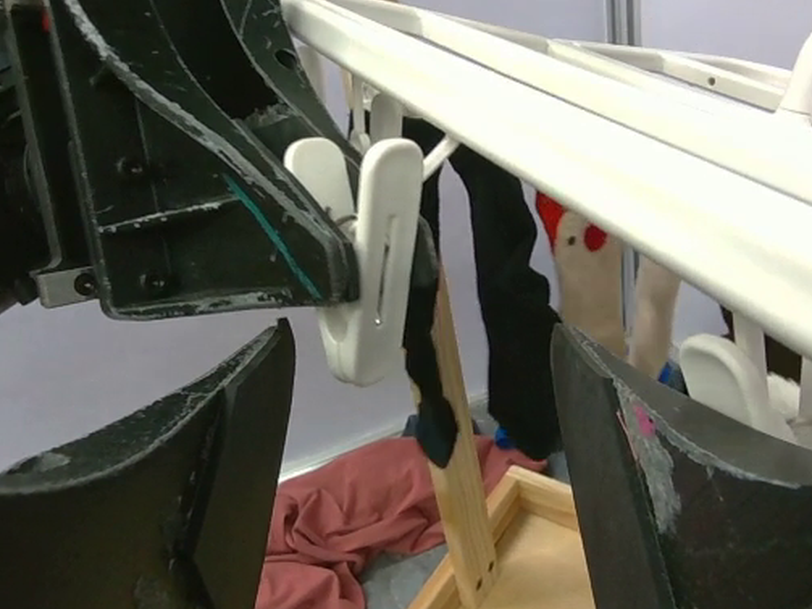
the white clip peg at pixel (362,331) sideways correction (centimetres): 1.3 to the left
